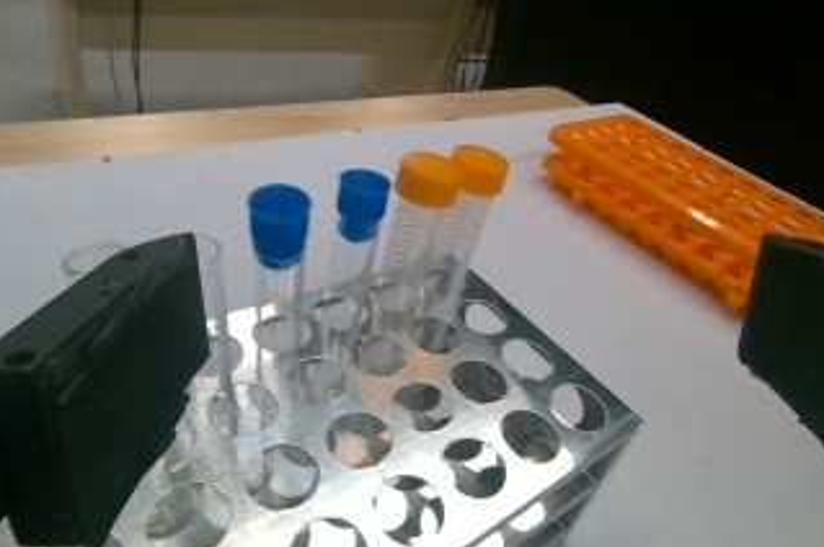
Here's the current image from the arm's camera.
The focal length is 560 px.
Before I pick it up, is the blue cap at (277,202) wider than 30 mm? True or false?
False
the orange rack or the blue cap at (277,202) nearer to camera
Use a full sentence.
Measured from the camera, the closer of the orange rack and the blue cap at (277,202) is the blue cap.
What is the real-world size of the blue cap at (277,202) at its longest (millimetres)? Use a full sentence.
The real-world length of the blue cap at (277,202) comes to approximately 22 mm.
